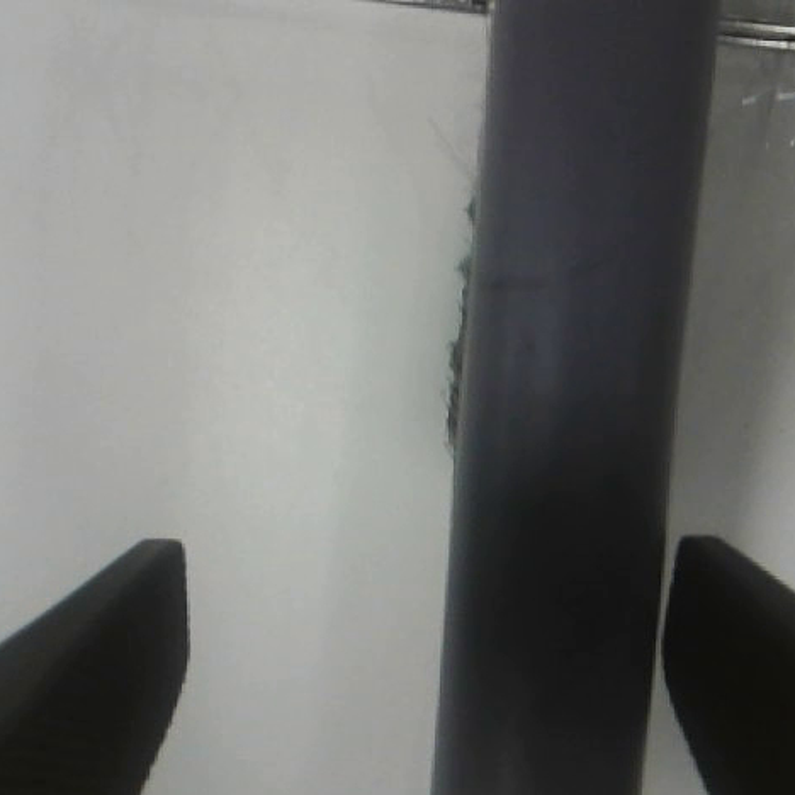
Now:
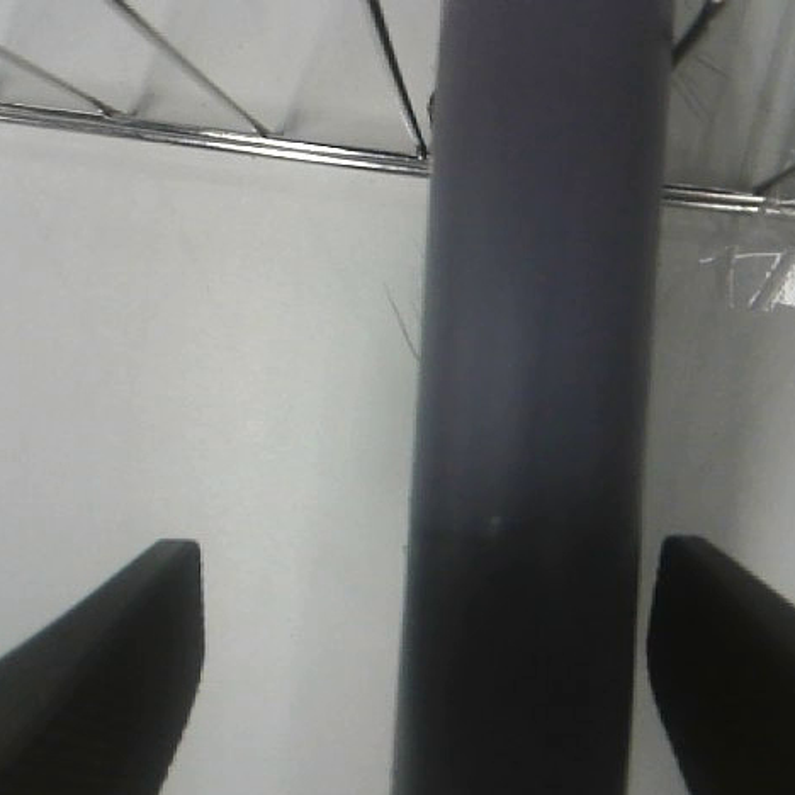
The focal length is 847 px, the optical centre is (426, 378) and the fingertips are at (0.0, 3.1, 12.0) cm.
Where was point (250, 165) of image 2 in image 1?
[295, 0]
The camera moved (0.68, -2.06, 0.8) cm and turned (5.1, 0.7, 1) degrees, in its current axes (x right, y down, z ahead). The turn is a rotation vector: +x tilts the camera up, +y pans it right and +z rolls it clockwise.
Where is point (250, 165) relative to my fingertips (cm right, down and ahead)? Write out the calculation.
Match in image 1: (295, 0)
Lens distortion: small
With the camera's turn undone = (295, 0) rotated by (-5.1, -0.7, -1) degrees = (283, 89)
Parallax in y = 89 - 165 = -76 px
Pixels from centre = 89 - 378 = -289 px
Depth = (focal length × move down - pixels from centre × move ahead) / parallax = (847 × (-2.06) - (-289) × 0.8) / (-76) = (-1744.82 - (-231.2)) / (-76) = -1513.62 / (-76) = 19.9 cm
Right of the camera = (x - centre x) × depth / focal length = (250 - 426) × 19.9 / 847 = -4.1 cm
Down from the camera = (y - centre y) × depth / focal length = (165 - 378) × 19.9 / 847 = -5.0 cm
Offset = (right, down, depth) - fingertips = (-4.1, -5.0, 19.9) - (0.0, 3.1, 12.0) = (-4.1, -8.1, 7.9) cm
Would closing now pinch that exact spot? no
